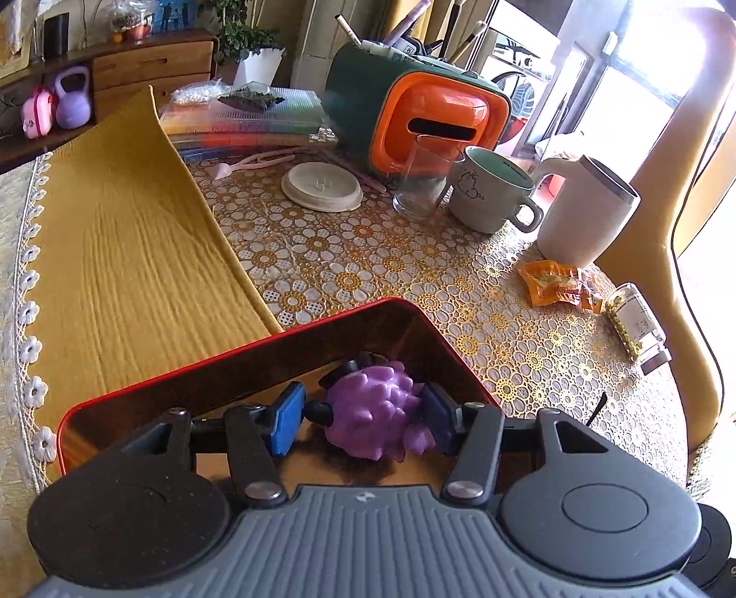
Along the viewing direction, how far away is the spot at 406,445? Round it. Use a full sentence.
The depth of the spot at 406,445 is 14 centimetres.

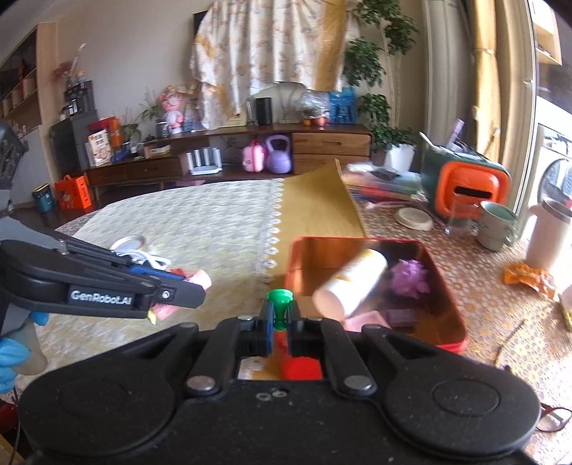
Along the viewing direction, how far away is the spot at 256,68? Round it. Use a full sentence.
The depth of the spot at 256,68 is 158 centimetres.

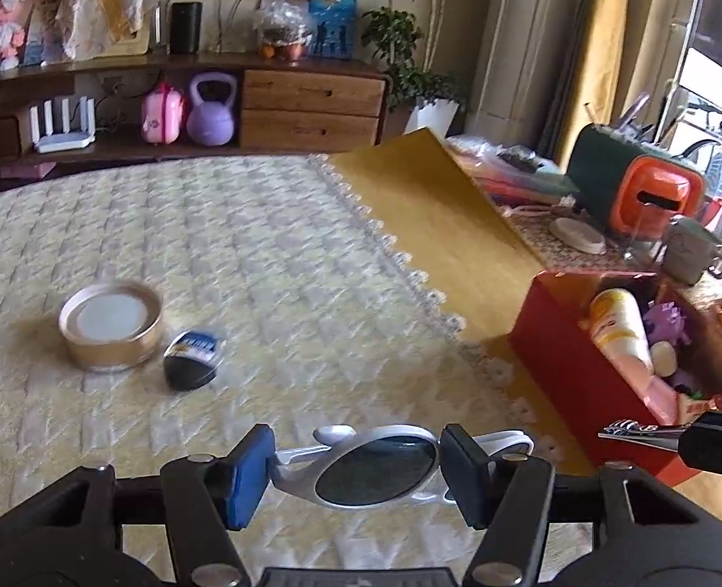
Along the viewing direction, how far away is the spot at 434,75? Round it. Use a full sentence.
The depth of the spot at 434,75 is 172 centimetres.

